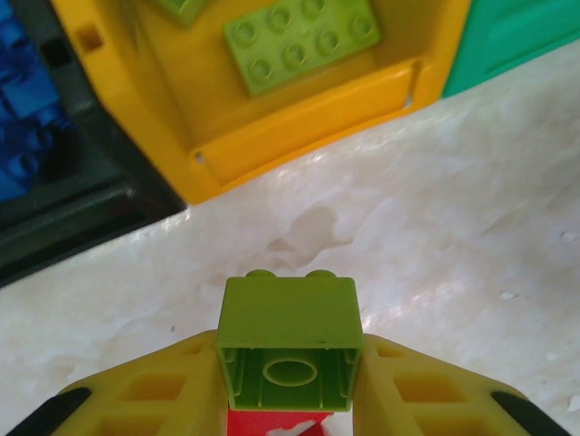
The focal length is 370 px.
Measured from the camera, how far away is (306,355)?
86 millimetres

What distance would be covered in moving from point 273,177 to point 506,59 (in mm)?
118

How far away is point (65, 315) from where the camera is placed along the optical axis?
0.614 ft

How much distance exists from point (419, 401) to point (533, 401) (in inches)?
8.89

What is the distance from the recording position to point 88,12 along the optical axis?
9.5 cm

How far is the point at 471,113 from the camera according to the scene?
0.20 metres

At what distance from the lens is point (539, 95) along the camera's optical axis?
0.20 meters

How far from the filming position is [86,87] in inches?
3.87

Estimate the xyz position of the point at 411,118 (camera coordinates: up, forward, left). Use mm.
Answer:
(53, 195, -65)

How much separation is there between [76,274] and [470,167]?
218 mm

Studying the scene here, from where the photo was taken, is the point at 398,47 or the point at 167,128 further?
the point at 398,47

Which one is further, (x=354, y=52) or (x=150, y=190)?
(x=354, y=52)

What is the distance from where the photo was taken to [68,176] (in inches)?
6.84

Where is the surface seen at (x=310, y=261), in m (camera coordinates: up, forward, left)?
(-0.024, 0.200, -0.011)

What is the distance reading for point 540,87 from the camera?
0.661ft

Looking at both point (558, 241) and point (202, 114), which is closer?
point (202, 114)

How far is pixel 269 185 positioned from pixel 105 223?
8.0cm

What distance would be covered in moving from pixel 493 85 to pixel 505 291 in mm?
120

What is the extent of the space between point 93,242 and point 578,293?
27.5cm

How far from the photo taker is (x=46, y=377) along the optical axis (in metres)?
0.19

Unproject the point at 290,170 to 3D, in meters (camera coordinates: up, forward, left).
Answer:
(0.024, 0.191, 0.000)

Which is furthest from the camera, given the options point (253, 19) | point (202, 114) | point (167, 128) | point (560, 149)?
point (560, 149)

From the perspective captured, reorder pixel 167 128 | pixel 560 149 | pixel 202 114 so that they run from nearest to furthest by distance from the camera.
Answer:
1. pixel 167 128
2. pixel 202 114
3. pixel 560 149
